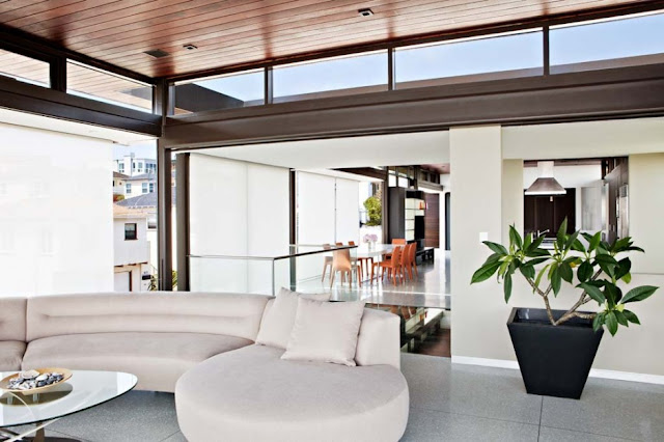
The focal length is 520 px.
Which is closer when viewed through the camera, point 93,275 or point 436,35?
point 436,35

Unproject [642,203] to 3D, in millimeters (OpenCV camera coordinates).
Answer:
(4273, -235, 7109)

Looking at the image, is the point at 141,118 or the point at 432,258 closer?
the point at 141,118

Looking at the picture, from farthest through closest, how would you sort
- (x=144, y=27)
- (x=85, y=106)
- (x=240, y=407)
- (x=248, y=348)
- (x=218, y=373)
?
(x=85, y=106), (x=144, y=27), (x=248, y=348), (x=218, y=373), (x=240, y=407)

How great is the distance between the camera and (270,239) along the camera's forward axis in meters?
8.41

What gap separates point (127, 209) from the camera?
20.2 ft

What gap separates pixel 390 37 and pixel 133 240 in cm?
385

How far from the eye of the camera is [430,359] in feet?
16.0

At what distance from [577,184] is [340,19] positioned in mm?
10622

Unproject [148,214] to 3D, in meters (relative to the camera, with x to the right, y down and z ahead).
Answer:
(-2.24, -0.08, 6.32)

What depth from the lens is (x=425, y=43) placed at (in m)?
4.88

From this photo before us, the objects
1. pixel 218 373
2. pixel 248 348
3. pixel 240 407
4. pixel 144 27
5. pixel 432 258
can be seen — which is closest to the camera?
pixel 240 407

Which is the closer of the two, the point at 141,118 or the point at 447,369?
the point at 447,369

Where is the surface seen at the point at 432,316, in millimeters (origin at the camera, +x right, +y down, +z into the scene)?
(1304, 1249, 6730)

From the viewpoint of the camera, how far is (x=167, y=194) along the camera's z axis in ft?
20.8

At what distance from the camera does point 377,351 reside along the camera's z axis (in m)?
3.36

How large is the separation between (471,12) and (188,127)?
3.40m

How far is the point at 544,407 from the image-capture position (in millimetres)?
3639

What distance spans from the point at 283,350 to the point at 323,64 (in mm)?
3046

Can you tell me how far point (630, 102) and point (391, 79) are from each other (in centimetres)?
205

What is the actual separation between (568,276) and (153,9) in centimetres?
364

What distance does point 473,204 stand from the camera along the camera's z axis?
473 centimetres

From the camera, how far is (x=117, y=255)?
609 centimetres
